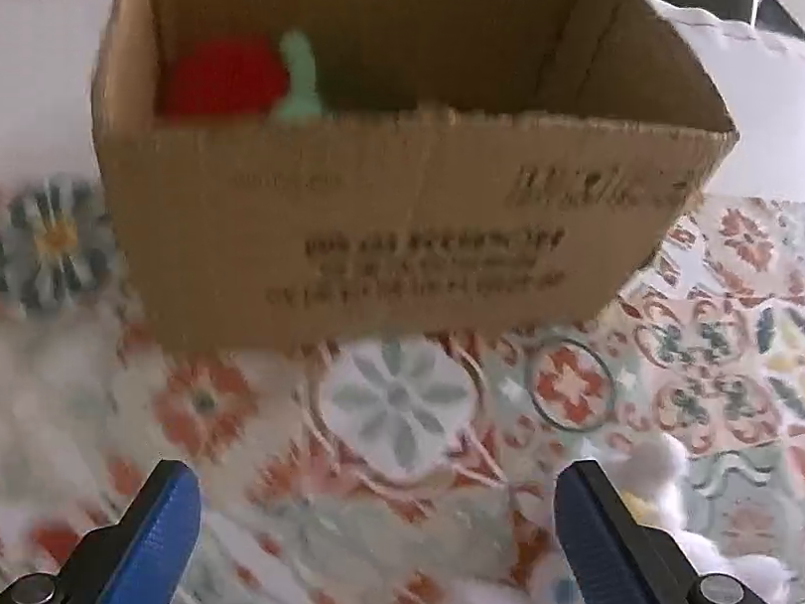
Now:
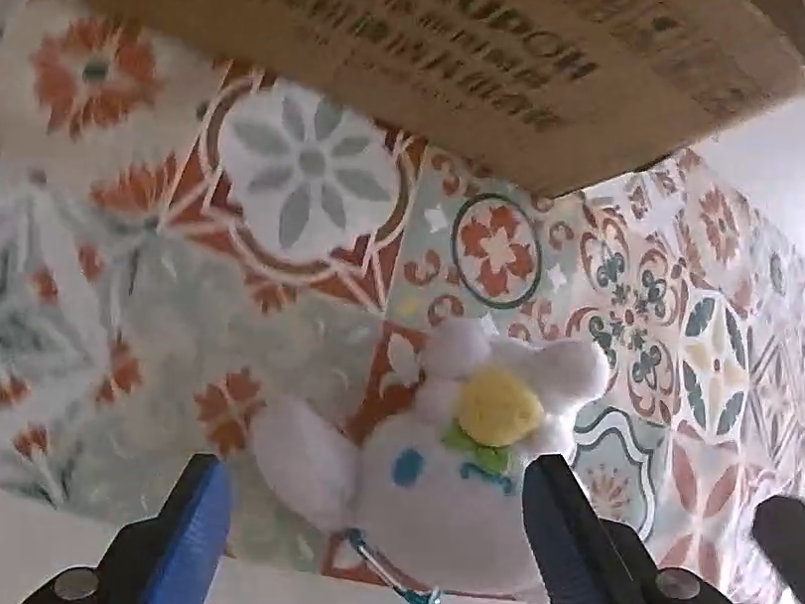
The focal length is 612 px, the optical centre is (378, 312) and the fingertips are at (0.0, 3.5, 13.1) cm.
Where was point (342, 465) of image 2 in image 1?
out of view
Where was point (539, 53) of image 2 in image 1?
[519, 245]
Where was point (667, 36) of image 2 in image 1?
[599, 185]
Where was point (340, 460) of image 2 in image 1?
out of view
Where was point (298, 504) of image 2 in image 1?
out of view
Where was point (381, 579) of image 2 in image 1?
out of view
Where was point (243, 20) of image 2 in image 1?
[295, 321]
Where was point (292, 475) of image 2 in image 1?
out of view
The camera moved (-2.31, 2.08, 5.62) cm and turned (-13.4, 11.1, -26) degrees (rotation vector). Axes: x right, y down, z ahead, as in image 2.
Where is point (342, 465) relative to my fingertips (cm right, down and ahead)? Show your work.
In image 1: out of view, so can't triangulate
Estimated depth ≈ 19.3 cm
Right of the camera ≈ -1.1 cm
Down from the camera ≈ 5.0 cm
From the fingertips = (right, down, depth) − fingertips = (-1.1, 5.0, 19.3) − (0.0, 3.5, 13.1) = (-1.1, 1.5, 6.2) cm
Between the fingers? no
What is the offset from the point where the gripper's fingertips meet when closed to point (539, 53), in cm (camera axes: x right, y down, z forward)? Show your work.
In image 1: (519, 245)
Lens distortion: too large to triangulate
Estimated depth ≈ 18.6 cm
Right of the camera ≈ 5.4 cm
Down from the camera ≈ -8.6 cm
From the fingertips = (right, down, depth) − fingertips = (5.4, -8.6, 18.6) − (0.0, 3.5, 13.1) = (5.4, -12.1, 5.5) cm
Between the fingers? no
